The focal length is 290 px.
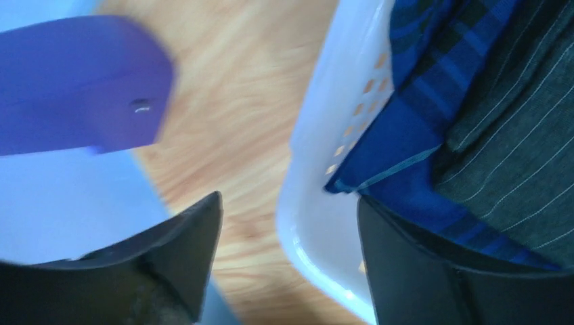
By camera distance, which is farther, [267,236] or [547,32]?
[267,236]

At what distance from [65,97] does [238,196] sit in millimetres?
164

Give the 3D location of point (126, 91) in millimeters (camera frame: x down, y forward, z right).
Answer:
(-66, 256, -146)

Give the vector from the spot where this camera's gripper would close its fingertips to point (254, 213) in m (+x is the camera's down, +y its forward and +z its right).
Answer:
(0.032, 0.149, -0.037)

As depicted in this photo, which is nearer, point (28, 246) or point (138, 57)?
point (138, 57)

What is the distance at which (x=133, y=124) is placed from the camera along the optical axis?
0.285 meters

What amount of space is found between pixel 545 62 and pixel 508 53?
0.057 feet

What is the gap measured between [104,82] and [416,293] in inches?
10.38

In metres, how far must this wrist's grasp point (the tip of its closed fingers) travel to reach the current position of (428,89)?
0.113

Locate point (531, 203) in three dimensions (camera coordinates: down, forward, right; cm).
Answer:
(2.3, 17.7, 14.7)

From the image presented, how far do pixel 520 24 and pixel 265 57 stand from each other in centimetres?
16.1

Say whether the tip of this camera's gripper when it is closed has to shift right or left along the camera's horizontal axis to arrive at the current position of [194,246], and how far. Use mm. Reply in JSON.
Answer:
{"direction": "left", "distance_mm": 36}

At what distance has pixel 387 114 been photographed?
0.196 metres

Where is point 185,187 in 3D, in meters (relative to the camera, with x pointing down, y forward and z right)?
(0.026, 0.334, -0.123)

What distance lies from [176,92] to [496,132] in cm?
26.5

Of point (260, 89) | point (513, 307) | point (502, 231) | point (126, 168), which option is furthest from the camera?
point (126, 168)

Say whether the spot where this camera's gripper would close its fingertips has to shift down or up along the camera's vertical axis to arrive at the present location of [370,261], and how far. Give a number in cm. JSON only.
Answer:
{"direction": "down", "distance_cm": 2.7}

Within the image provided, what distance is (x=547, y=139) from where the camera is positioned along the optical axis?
0.163m

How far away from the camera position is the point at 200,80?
0.871 feet

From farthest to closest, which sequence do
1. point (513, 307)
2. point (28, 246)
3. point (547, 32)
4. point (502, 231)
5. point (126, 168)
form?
1. point (126, 168)
2. point (28, 246)
3. point (502, 231)
4. point (547, 32)
5. point (513, 307)

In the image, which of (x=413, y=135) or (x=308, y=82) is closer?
(x=413, y=135)

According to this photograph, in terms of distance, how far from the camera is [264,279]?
1.087 ft

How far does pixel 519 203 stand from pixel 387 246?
0.128 metres

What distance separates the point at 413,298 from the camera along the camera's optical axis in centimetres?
8.6

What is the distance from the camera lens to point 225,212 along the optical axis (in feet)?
1.045

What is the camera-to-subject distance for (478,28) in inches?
6.30

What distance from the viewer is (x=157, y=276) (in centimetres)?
8.0
